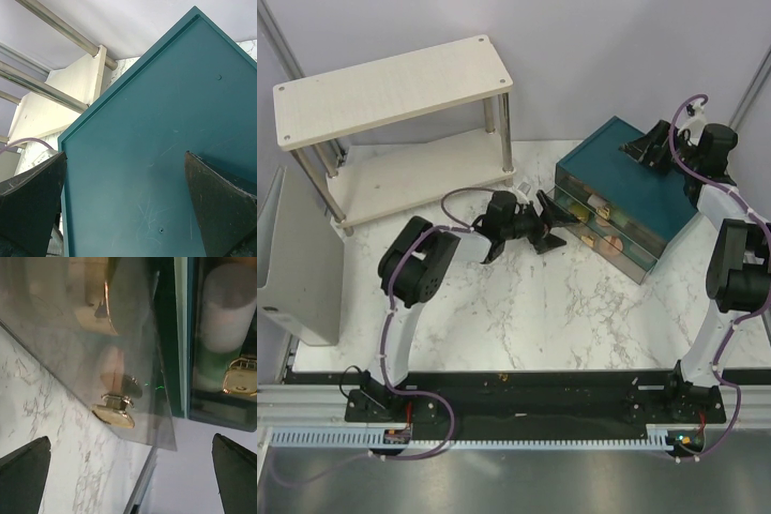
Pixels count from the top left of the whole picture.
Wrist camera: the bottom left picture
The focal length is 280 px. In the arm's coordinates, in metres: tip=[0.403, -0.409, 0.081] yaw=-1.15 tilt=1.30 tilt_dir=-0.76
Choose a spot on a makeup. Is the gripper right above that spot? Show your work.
Makeup: at (229, 301)
Spot straight below the gripper: (19, 422)
Error right in the image ≈ 0.037 m
Error up in the image ≈ 0.067 m
Image right, in the arm's axes = (cos(yaw), sin(yaw)) = (cos(-1.15), sin(-1.15)) = (0.408, -0.913)
Image up, in the arm's axes = (-sin(yaw), cos(yaw)) = (0.913, 0.408)
Move = error right · image right + error up · image up = 0.037 · (0.408, -0.913) + 0.067 · (0.913, 0.408) = (0.076, -0.006) m
New position = tip + move = (0.403, -0.409) + (0.076, -0.006) = (0.479, -0.415) m
Distance to move = √(0.076² + (-0.006)²) = 0.076 m
Lined up (within 0.02 m)? 0.076 ≥ 0.02, so no
